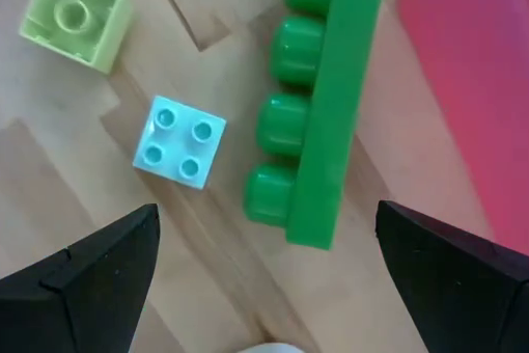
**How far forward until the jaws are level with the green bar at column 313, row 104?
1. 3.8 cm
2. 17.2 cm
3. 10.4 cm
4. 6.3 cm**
1.

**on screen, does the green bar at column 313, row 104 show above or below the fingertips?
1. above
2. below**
1.

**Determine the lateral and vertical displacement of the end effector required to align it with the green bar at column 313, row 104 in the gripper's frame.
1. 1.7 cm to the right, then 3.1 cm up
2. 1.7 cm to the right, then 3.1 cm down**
1.

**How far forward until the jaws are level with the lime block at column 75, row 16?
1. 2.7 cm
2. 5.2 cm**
2.

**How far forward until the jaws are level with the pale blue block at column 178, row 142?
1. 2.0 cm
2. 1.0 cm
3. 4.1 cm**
3.

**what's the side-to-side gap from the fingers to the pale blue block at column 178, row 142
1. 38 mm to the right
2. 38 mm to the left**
2.

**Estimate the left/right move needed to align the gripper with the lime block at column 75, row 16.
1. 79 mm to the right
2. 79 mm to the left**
2.

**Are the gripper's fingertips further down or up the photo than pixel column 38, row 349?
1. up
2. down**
1.

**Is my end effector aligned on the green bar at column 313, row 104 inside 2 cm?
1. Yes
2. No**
2.

